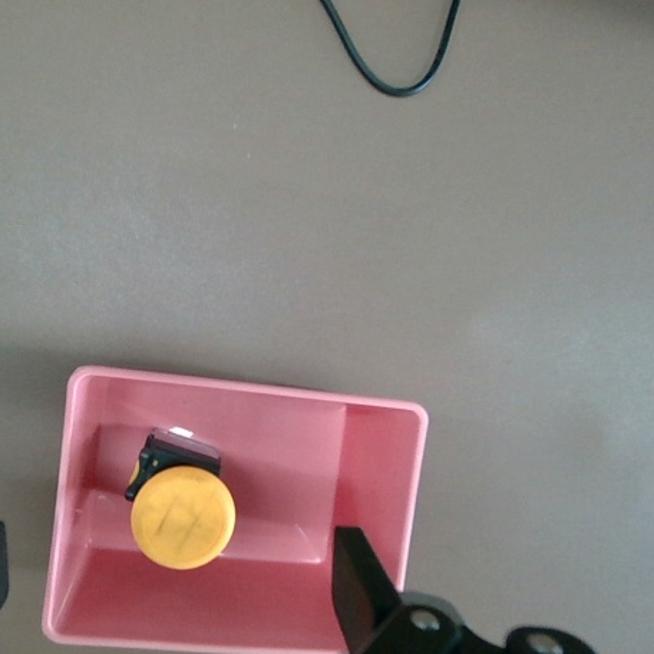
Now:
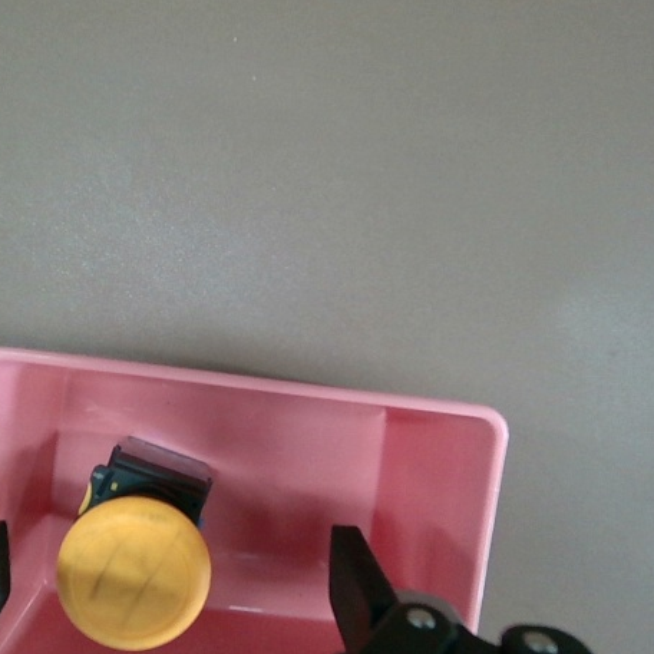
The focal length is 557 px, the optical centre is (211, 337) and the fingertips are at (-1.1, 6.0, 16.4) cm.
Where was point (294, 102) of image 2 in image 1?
[279, 175]
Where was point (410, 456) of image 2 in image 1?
[362, 439]
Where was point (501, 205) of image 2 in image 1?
[429, 253]
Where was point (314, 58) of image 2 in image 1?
[294, 141]
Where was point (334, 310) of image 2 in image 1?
[308, 330]
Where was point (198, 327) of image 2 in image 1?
[207, 344]
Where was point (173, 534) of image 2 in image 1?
[212, 490]
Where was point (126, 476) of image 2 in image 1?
[164, 455]
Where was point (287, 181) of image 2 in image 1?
[274, 234]
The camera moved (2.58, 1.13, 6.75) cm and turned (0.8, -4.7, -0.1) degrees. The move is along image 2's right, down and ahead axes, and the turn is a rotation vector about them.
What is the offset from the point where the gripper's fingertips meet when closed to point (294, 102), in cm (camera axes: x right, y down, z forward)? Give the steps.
Match in image 1: (279, 175)
Lens distortion: small
With the camera's turn undone = (279, 175) rotated by (-0.8, 4.7, 0.1) degrees = (326, 181)
Parallax in y = 181 - 102 = 79 px
Pixels from centre = 181 - 337 = -156 px
Depth = (focal length * move down - pixels from centre * move ahead) / parallax = (557 * 1.13 - (-156) * 6.75) / 79 = (629.41 - (-1053)) / 79 = 1682.41 / 79 = 21.3 cm
Right of the camera = (x - centre x) * depth / focal length = (294 - 211) * 21.3 / 557 = 3.2 cm
Down from the camera = (y - centre y) * depth / focal length = (102 - 337) * 21.3 / 557 = -9.0 cm
From the fingertips = (right, down, depth) - fingertips = (3.2, -9.0, 21.3) - (-1.1, 6.0, 16.4) = (4.3, -15.0, 4.9) cm
Between the fingers? no
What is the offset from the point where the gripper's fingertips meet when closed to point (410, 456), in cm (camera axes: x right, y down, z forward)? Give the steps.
Match in image 1: (362, 439)
Lens distortion: small
With the camera's turn undone = (362, 439) rotated by (-0.8, 4.7, 0.1) degrees = (413, 450)
Parallax in y = 450 - 456 = -6 px, too small to triangulate
Estimated depth ~ 19.8 cm
Right of the camera = (x - centre x) * depth / focal length = (410 - 211) * 19.8 / 557 = 7.1 cm
Down from the camera = (y - centre y) * depth / focal length = (456 - 337) * 19.8 / 557 = 4.2 cm
From the fingertips = (right, down, depth) - fingertips = (7.1, 4.2, 19.8) - (-1.1, 6.0, 16.4) = (8.2, -1.8, 3.4) cm
Between the fingers? no
